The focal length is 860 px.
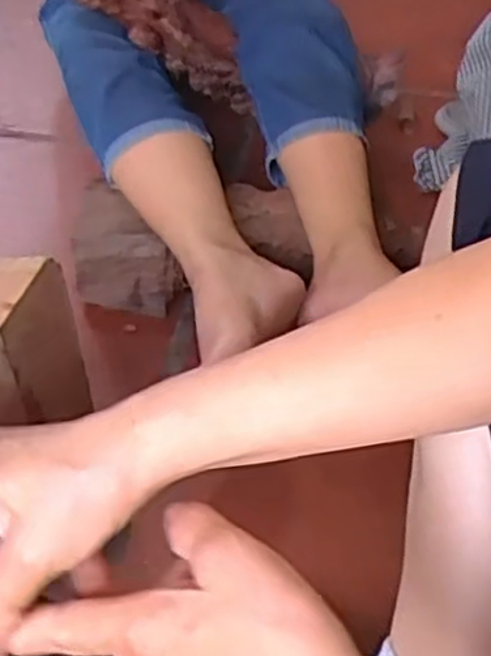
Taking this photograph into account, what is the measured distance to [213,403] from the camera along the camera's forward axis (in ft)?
1.192

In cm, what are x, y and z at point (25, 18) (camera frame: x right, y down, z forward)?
(-37.9, -53.1, 144.6)

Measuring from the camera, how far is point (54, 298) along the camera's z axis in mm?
649

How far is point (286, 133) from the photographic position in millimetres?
905

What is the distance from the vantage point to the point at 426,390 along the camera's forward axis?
364mm

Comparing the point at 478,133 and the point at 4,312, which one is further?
the point at 478,133

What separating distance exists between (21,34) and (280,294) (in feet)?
2.897

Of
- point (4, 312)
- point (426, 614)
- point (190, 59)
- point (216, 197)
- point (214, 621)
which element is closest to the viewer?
point (214, 621)

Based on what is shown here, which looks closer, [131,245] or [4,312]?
[4,312]

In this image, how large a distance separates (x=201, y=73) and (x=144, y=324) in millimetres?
326

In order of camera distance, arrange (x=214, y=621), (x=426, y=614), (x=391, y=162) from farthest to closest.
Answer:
(x=391, y=162), (x=426, y=614), (x=214, y=621)

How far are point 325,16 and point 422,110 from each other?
0.322 m

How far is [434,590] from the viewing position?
19.67 inches

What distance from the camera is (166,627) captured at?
1.129 ft

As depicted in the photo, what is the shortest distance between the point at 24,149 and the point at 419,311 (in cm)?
91.3

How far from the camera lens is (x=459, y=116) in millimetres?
1225

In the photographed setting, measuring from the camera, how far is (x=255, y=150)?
117.9cm

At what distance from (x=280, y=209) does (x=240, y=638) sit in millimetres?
626

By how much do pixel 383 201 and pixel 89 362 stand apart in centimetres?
43.2

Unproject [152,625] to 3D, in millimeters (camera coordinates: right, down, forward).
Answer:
(-35, 112, 346)

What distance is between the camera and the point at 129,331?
0.885m

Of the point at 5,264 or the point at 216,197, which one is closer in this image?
the point at 5,264

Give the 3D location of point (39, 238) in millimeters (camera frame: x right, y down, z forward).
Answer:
(-245, -108, 1030)
